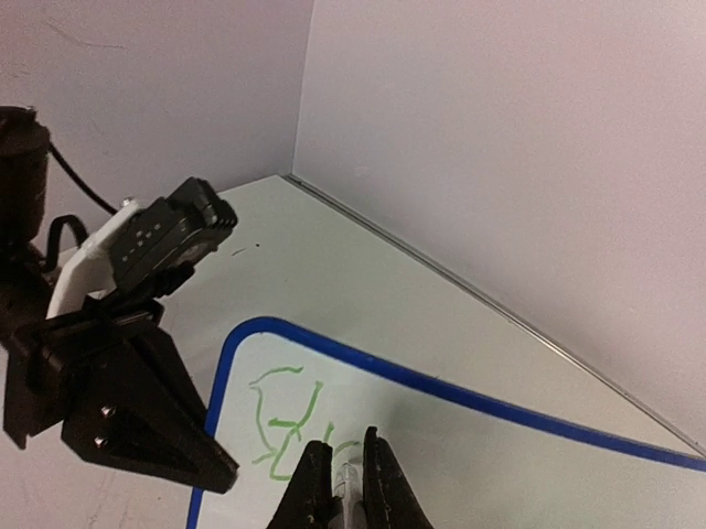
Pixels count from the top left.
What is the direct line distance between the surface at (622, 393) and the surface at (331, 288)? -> 428 mm
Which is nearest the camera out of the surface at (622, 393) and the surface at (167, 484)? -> the surface at (167, 484)
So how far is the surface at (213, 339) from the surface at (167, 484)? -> 161 mm
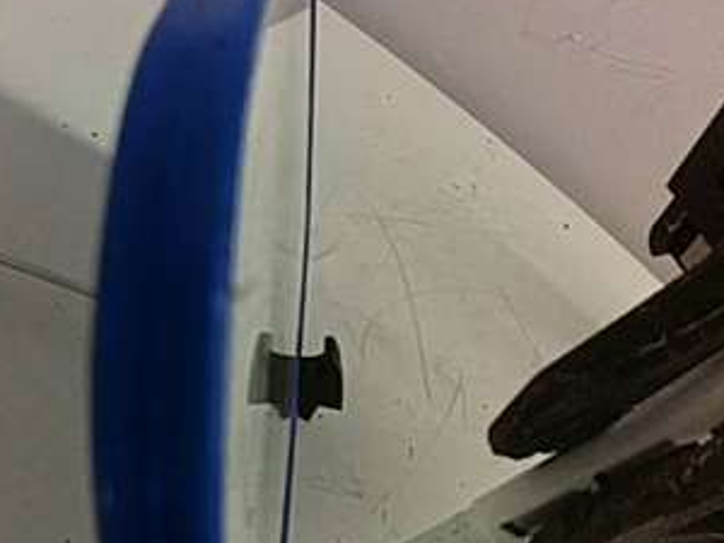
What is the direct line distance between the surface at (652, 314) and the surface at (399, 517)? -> 247 mm
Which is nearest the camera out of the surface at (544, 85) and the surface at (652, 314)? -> the surface at (652, 314)
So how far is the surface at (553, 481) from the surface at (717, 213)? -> 80 mm
